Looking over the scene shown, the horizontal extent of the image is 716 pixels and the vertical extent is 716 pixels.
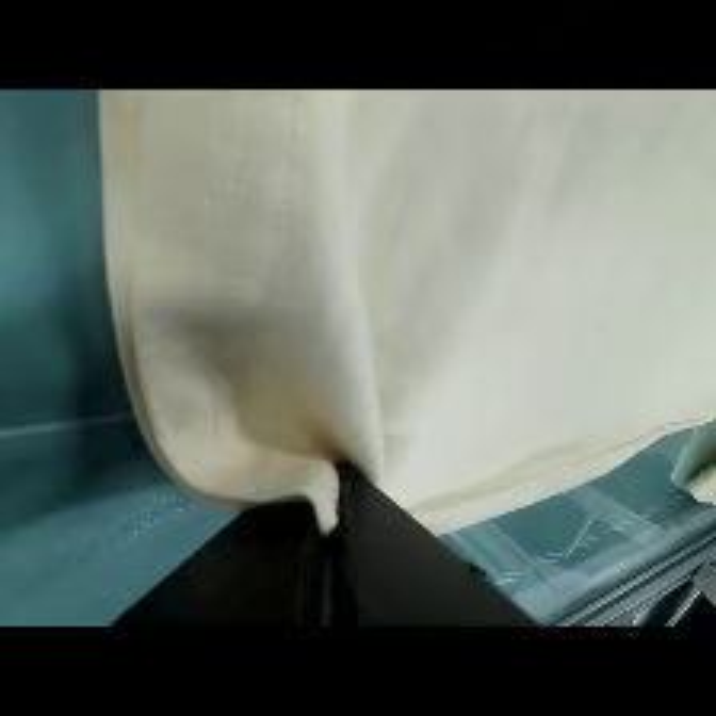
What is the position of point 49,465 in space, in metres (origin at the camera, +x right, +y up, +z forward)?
(-0.044, -0.015, 0.118)

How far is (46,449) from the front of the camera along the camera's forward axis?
4.57 inches

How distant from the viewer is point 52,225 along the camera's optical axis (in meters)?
0.096

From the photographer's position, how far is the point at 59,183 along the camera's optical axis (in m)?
0.094

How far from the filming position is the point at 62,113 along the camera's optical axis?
8.9cm

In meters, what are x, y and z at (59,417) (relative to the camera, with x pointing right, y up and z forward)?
(-0.041, -0.007, 0.114)

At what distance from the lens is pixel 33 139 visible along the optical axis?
3.51 inches

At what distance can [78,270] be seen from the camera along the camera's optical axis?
0.334 ft

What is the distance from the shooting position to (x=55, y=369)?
0.357ft

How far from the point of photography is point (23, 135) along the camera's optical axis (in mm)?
88

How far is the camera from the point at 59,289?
10.2cm
